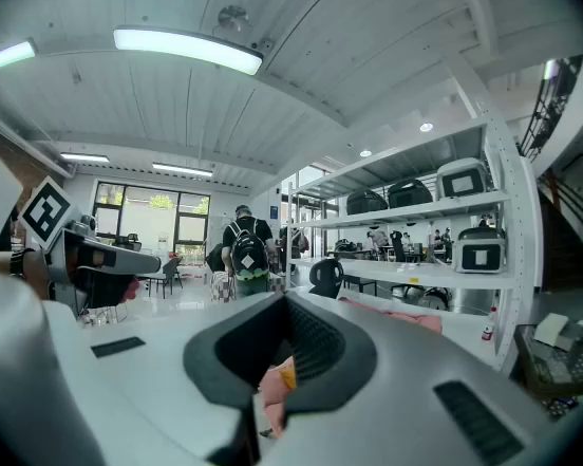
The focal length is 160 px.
the point at (156, 172) camera range:
3.60 m.
the point at (280, 75) distance to camera:
1.18 m.
the point at (259, 84) or the point at (208, 134) in front:
The point at (259, 84).
deeper object, the point at (261, 136) vs the point at (184, 89):
The point at (261, 136).
the point at (148, 167) distance from lens:
3.20 m.
